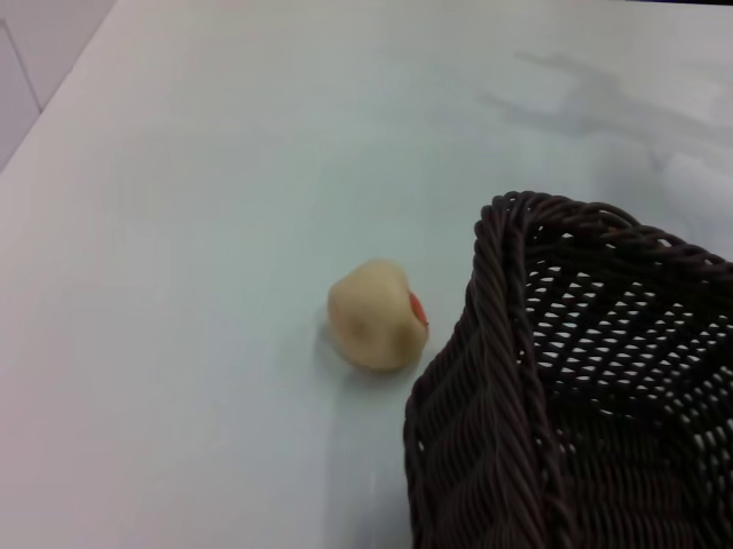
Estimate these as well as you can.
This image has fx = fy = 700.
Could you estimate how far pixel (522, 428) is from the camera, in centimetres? 21.8 centimeters
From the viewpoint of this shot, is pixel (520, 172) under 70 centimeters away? yes
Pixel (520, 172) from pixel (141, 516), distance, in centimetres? 34.4 centimeters
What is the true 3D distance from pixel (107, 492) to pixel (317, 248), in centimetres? 19.4 centimeters
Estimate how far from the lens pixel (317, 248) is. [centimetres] 45.9 centimeters
